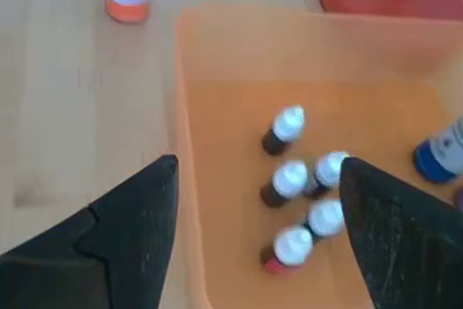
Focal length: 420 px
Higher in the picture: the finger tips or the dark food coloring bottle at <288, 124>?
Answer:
the dark food coloring bottle at <288, 124>
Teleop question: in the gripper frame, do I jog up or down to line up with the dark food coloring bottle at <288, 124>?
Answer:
down
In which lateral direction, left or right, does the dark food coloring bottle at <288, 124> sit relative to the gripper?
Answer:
right
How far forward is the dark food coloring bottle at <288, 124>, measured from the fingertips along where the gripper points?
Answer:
0.150m
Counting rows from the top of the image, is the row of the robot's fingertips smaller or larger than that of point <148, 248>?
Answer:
smaller
